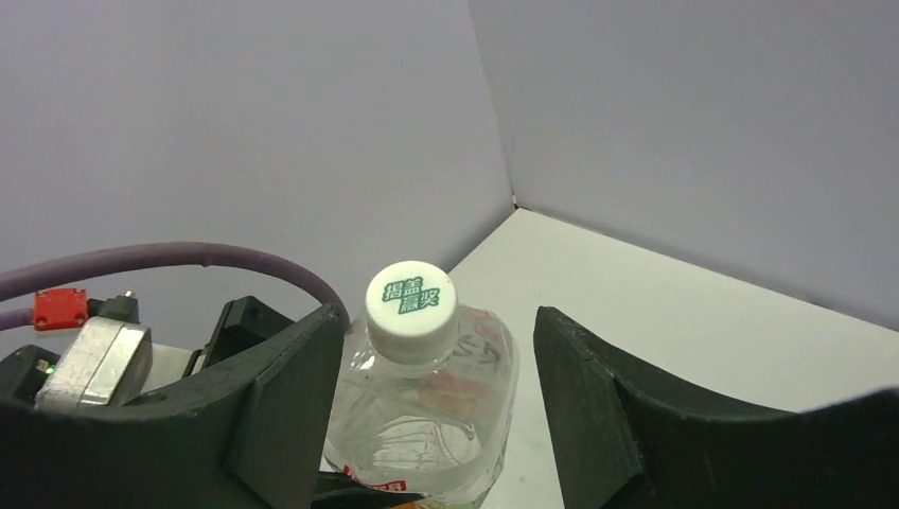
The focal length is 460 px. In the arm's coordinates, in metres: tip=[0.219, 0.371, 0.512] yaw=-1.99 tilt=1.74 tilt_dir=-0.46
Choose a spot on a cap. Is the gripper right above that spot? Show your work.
Cap: at (410, 296)
Where the gripper would land: (436, 310)
Error right in the image: about -0.006 m
Error up in the image: about -0.001 m
Image right, in the arm's axes = (cos(yaw), sin(yaw)) = (cos(-1.99), sin(-1.99)) = (-0.407, -0.913)
Image up, in the arm's axes = (-sin(yaw), cos(yaw)) = (0.913, -0.407)
Move = error right * image right + error up * image up = -0.006 * (-0.407, -0.913) + (-0.001) * (0.913, -0.407) = (0.002, 0.006) m
New position = tip + move = (0.219, 0.371) + (0.002, 0.006) = (0.221, 0.377) m
Distance to move = sqrt(0.002^2 + 0.006^2) = 0.006 m
Lined up (within 0.02 m)? 0.006 < 0.02, so yes
